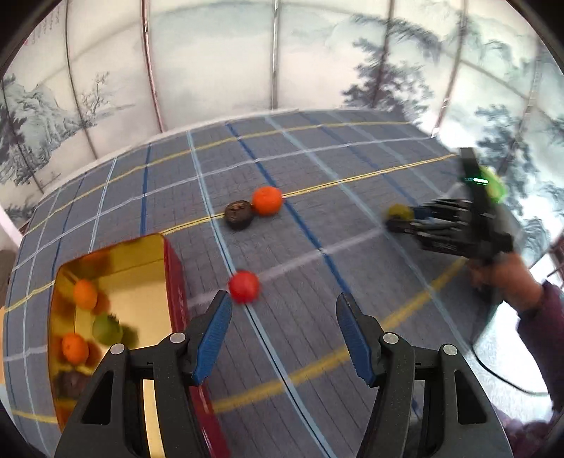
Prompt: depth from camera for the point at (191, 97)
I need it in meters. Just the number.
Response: 0.67

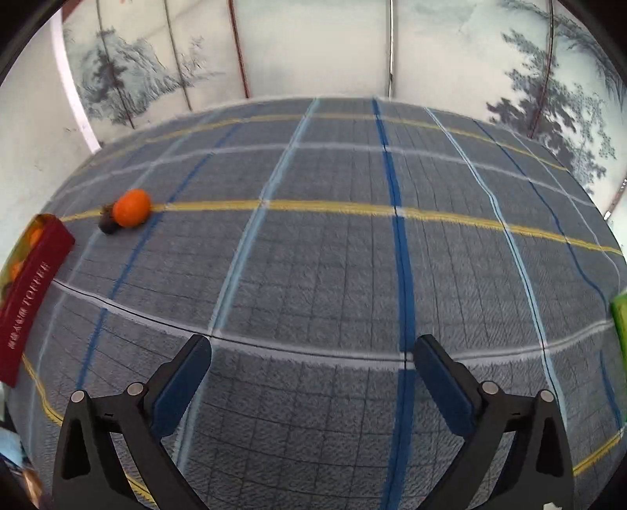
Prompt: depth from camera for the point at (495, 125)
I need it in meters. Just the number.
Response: 0.33

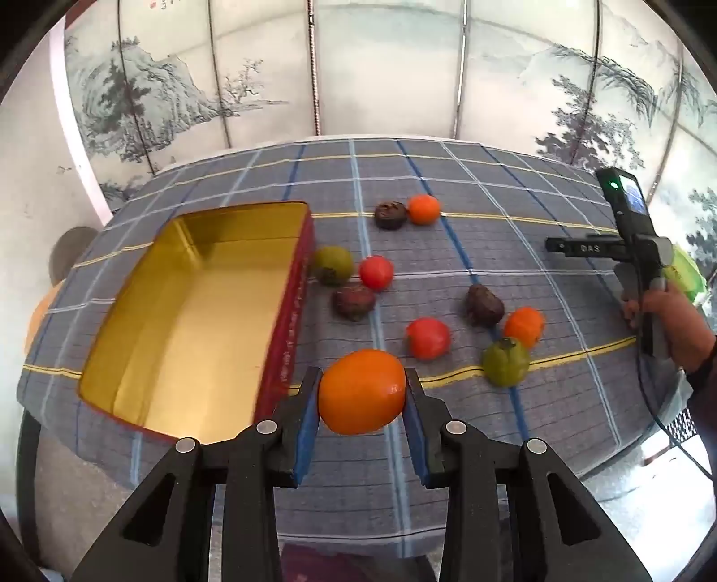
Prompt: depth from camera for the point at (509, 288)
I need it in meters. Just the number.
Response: 0.25

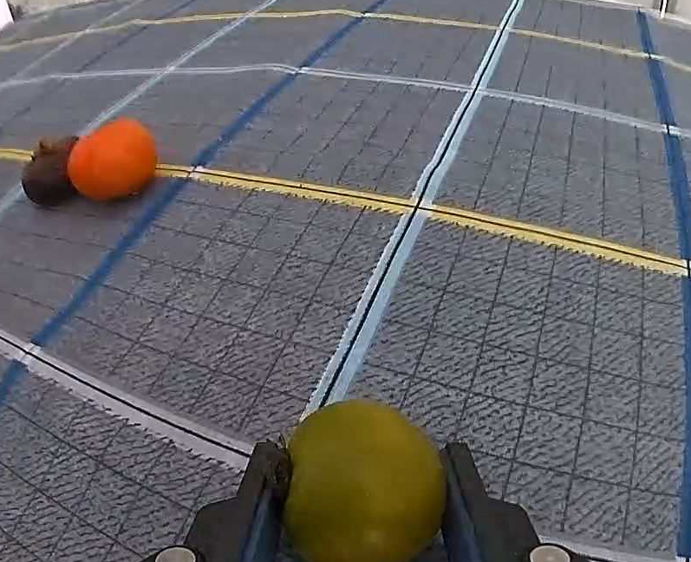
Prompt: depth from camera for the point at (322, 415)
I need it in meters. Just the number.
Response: 0.11

